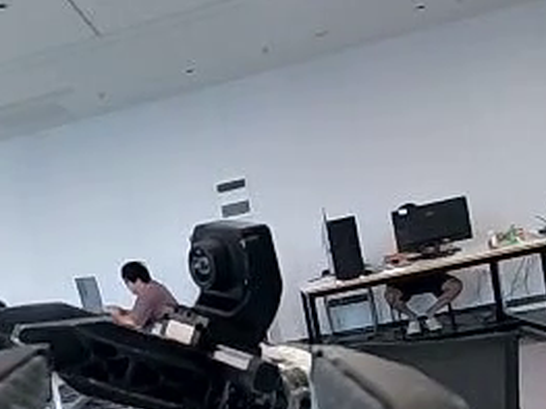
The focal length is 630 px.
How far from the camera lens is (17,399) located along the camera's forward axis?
0.253ft

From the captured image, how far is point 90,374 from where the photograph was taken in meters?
0.240

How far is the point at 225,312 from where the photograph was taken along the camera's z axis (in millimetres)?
277

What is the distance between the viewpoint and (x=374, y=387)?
79 millimetres

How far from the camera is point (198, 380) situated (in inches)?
9.98

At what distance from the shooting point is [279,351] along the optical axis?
297 millimetres
